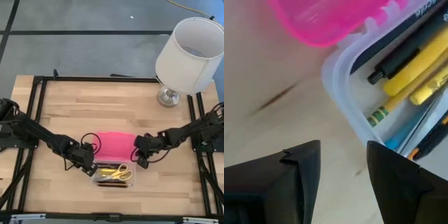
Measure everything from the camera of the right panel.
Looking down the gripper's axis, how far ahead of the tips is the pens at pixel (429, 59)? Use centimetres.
roughly 5cm
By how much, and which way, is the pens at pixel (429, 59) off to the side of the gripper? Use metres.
right by 0.07m
